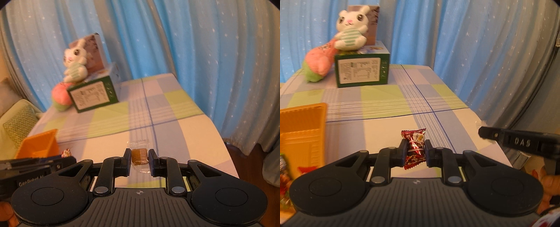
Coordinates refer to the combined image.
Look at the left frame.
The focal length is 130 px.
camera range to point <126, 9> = 0.525 meters
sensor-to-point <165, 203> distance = 0.048 meters
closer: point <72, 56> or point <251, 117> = point <72, 56>
